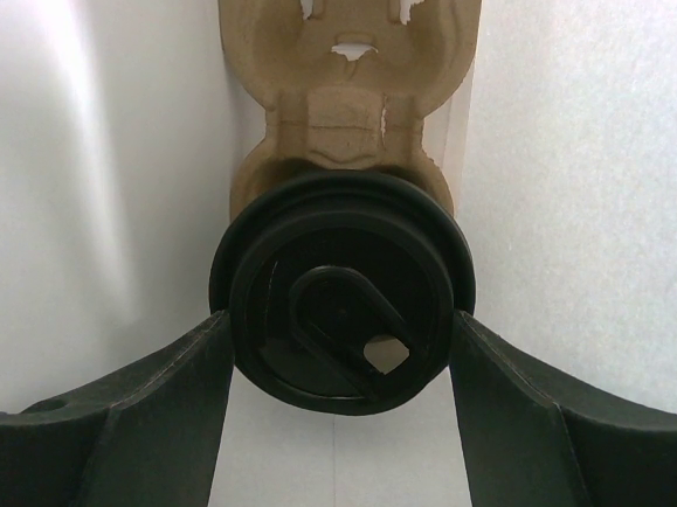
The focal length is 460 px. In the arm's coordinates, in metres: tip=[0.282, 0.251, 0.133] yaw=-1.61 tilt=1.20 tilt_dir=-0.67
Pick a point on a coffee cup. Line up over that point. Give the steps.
Coffee cup: pixel (344, 292)
Going straight down, the gripper lands at: (342, 323)
Error right in the picture ~ -0.006 m
Error up in the picture ~ 0.011 m
Picture right, in the arm's axes = (cos(yaw), sin(yaw)) = (cos(-1.61), sin(-1.61)) = (-0.039, -0.999)
Picture up, in the arm's axes = (-sin(yaw), cos(yaw)) = (0.999, -0.039)
Move = error right * picture right + error up * picture up = -0.006 * (-0.039, -0.999) + 0.011 * (0.999, -0.039) = (0.011, 0.006) m
New position = tip + move = (0.282, 0.251) + (0.011, 0.006) = (0.293, 0.257) m
Length of the move = sqrt(0.011**2 + 0.006**2) = 0.013 m
Lined up already (within 0.02 m)? 0.013 < 0.02, so yes
